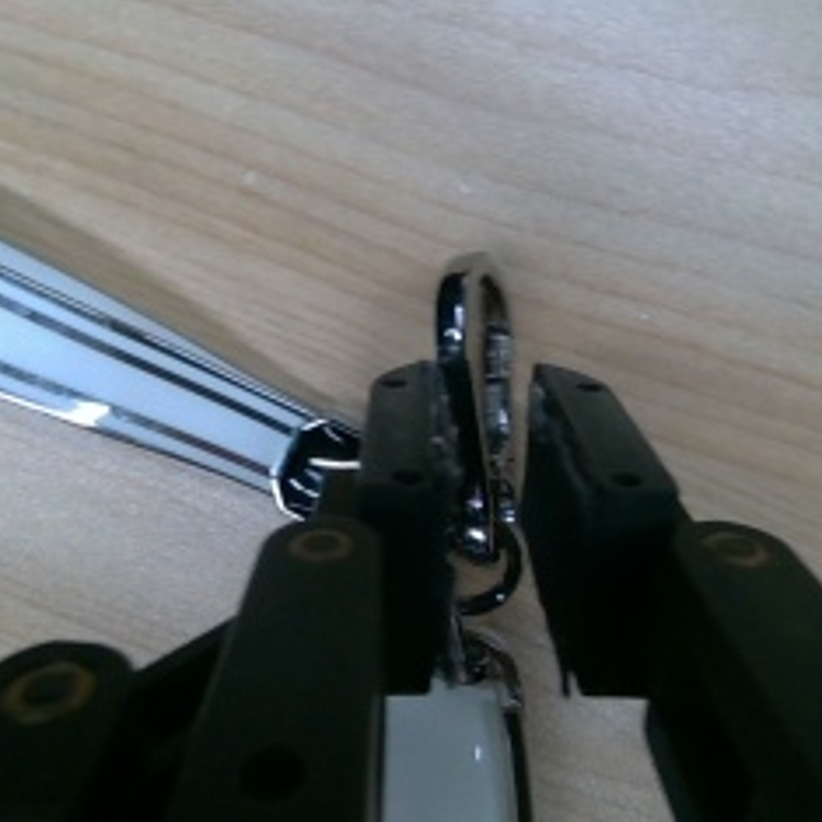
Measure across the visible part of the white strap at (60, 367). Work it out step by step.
Actual size ≈ 1.8 cm
Edges: (41, 411), (96, 290)
Size in the image = √((96 − 41)² + (411 − 290)²) = 133 px
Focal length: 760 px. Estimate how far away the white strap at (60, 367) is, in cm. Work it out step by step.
Distance from the camera = focal length × actual size ÷ size in the image = 760 × 1.8 ÷ 133 = 10.3 cm
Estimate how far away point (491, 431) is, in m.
0.10
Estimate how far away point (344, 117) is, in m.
0.11
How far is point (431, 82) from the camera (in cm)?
11.3
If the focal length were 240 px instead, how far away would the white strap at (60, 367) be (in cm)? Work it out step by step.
Distance from the camera = focal length × actual size ÷ size in the image = 240 × 1.8 ÷ 133 = 3.2 cm
